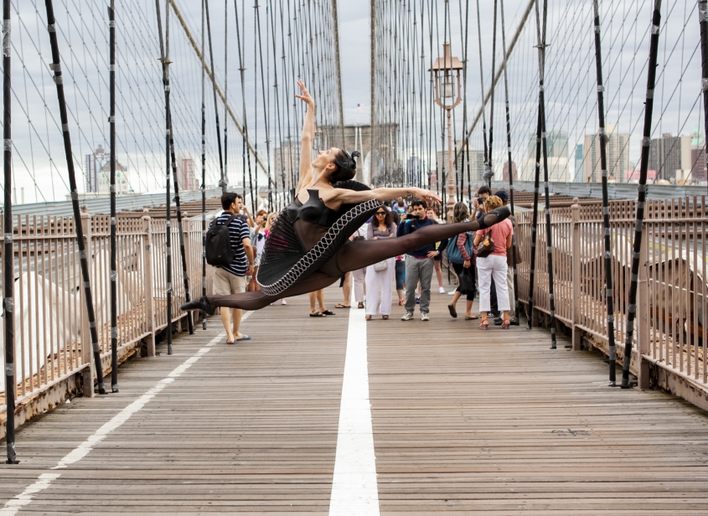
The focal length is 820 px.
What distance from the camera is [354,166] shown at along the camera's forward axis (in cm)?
409

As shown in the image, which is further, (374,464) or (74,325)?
(74,325)

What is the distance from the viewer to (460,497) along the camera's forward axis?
340cm

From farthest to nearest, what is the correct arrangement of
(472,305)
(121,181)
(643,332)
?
1. (121,181)
2. (472,305)
3. (643,332)

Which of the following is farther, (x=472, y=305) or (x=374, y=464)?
(x=472, y=305)

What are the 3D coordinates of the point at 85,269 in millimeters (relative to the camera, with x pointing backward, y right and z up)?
(-4963, -1638, -69)

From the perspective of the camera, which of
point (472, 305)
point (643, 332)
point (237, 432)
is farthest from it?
point (472, 305)

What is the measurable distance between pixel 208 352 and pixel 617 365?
343 cm

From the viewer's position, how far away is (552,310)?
6.82 metres

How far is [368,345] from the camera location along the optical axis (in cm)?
738

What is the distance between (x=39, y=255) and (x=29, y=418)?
95 cm

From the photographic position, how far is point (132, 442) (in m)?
4.29

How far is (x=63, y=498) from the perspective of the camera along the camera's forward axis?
3431 mm

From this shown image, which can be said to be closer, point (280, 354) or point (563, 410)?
point (563, 410)

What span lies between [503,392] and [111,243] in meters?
2.81

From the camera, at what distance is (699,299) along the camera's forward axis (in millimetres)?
4816

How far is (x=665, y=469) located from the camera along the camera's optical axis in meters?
3.76

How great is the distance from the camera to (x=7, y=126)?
4.00 meters

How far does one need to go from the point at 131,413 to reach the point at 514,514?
2.63m

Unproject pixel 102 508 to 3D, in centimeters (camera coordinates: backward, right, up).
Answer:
(-332, -102, -102)

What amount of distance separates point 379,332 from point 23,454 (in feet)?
14.9

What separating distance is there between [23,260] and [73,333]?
941mm

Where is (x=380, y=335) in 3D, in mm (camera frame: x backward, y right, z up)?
(-7954, 256, -746)
